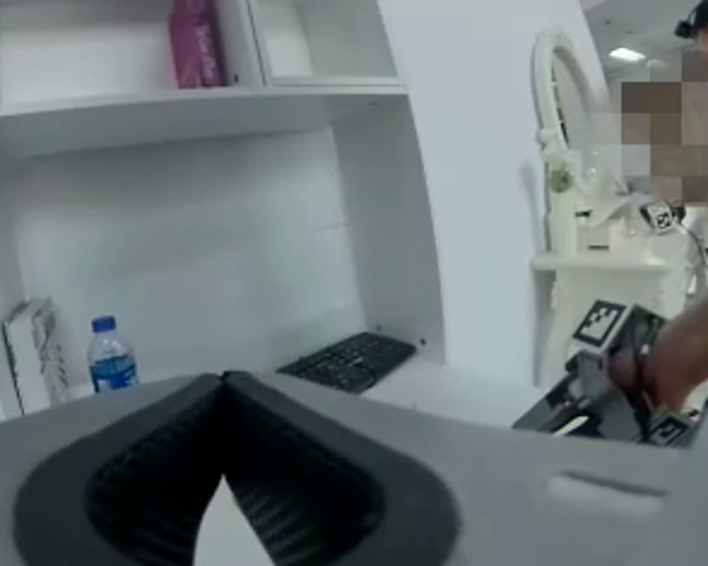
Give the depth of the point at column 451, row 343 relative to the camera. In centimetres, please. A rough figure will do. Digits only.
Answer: 75
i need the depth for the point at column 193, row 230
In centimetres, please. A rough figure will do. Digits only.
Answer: 67
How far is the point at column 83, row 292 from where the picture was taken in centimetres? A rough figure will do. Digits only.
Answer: 56
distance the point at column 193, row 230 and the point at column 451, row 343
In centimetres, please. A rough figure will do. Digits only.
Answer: 55
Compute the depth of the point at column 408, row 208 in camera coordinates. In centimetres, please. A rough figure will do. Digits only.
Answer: 72
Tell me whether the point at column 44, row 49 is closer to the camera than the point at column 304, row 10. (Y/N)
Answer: Y
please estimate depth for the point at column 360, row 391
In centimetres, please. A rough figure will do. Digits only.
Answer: 68
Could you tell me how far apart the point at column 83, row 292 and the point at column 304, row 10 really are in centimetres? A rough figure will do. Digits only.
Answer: 81
